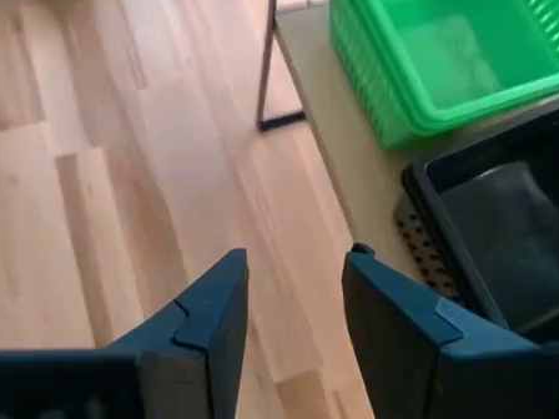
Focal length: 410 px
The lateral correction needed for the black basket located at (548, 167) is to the right.
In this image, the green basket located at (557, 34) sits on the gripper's right.
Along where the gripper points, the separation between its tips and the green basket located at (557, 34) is 20.6 cm.
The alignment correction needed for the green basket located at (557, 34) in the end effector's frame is 19.5 cm right and 6.3 cm up.
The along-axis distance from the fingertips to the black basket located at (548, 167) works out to 15.6 cm.
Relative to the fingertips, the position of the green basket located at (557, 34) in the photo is higher.
